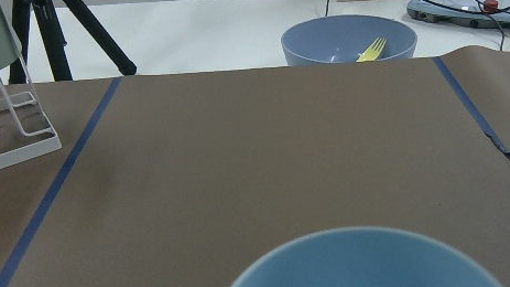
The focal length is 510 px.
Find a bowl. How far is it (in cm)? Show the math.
Location: (336, 38)
Opposite edges: (281, 42), (415, 35)
Apparent size = √((415 − 281)² + (42 − 35)²) = 134 px
True size ≈ 19.7 cm
Distance from the camera = focal length × true size ÷ apparent size = 510 × 19.7 ÷ 134 = 75.0 cm
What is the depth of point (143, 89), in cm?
60.3
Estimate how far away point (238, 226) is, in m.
0.40
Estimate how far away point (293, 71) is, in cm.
63.5
